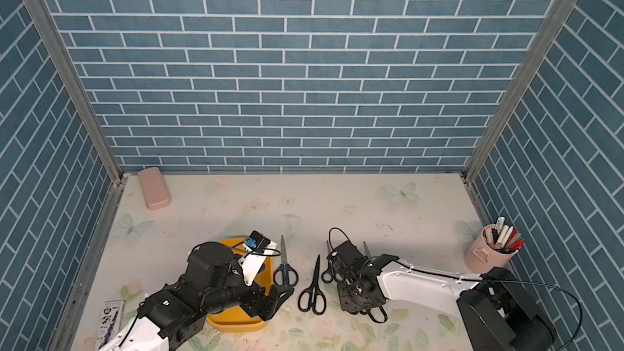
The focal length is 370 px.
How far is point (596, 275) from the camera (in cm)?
77.7
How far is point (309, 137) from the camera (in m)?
1.159
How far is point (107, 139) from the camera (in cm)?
115.3
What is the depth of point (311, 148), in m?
1.191
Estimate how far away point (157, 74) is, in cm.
99.3
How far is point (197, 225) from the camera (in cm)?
110.2
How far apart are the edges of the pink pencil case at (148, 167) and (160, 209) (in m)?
0.171
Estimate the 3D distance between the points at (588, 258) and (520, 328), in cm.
46.1
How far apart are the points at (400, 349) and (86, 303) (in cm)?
78.5
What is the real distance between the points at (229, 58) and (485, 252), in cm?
81.7
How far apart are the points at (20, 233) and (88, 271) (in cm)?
26.2
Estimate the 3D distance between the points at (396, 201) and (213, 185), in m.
0.588
